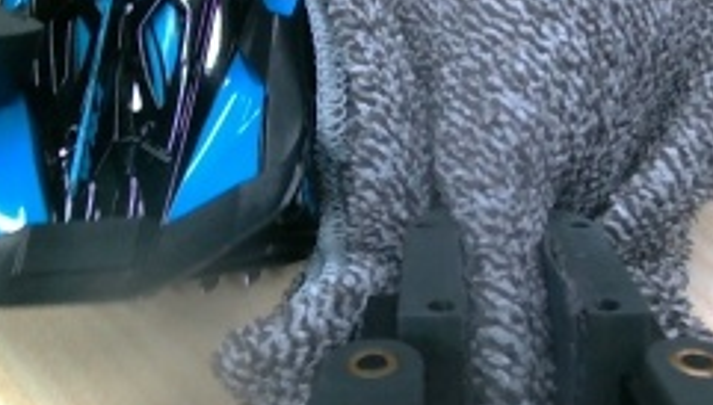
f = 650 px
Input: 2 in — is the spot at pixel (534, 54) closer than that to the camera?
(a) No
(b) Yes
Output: (a)
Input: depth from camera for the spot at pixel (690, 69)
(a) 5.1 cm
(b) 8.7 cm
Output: (b)
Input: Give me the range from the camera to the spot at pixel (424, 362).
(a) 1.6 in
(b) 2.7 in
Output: (b)
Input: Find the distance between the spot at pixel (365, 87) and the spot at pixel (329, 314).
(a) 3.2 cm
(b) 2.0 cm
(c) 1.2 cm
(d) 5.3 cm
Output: (a)
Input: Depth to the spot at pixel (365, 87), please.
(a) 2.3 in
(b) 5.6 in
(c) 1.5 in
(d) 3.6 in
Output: (d)
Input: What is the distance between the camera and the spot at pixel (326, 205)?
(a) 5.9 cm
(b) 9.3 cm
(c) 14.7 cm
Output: (b)
